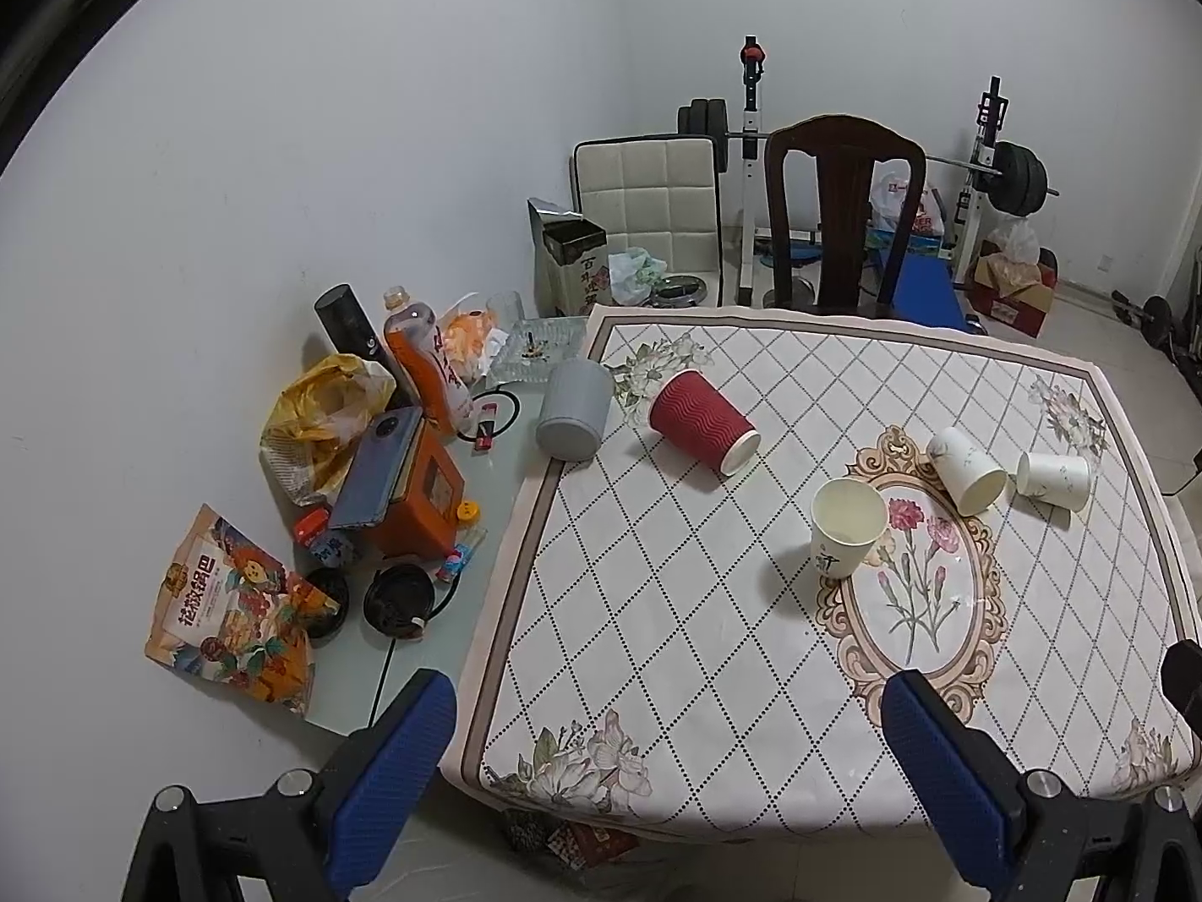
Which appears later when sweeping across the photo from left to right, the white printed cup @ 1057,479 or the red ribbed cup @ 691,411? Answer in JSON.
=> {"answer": "the white printed cup"}
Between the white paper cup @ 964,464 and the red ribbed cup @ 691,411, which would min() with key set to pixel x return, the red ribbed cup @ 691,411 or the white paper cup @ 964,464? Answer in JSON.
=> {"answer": "the red ribbed cup"}
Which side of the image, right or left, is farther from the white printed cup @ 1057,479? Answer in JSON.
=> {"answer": "left"}
